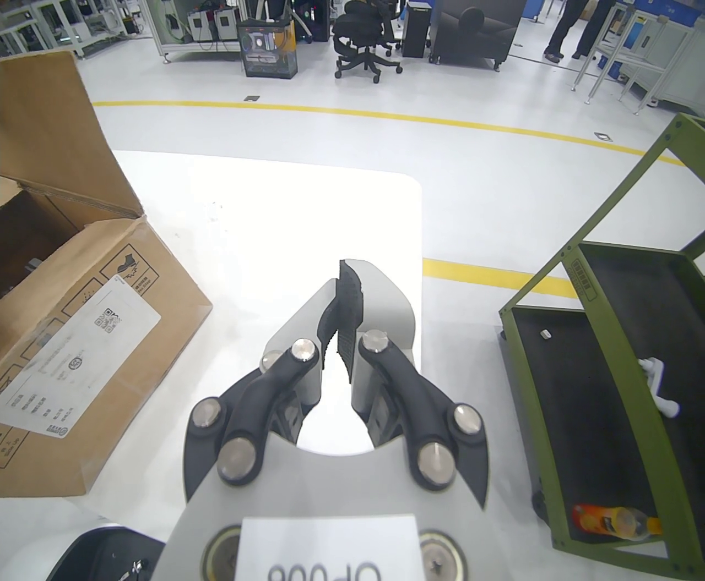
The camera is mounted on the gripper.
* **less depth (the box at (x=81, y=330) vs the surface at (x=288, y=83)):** box at (x=81, y=330)
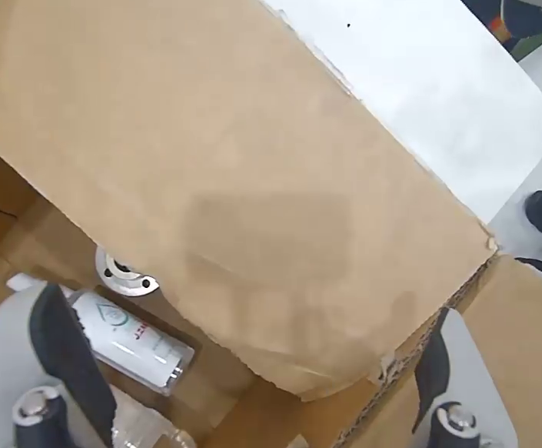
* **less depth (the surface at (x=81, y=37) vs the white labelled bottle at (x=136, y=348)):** surface at (x=81, y=37)
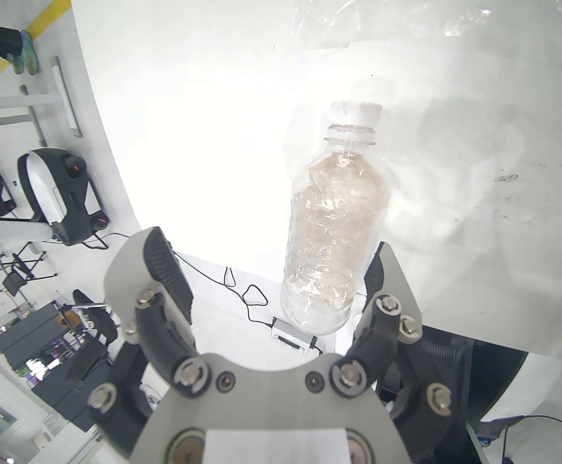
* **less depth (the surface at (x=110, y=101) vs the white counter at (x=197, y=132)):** white counter at (x=197, y=132)
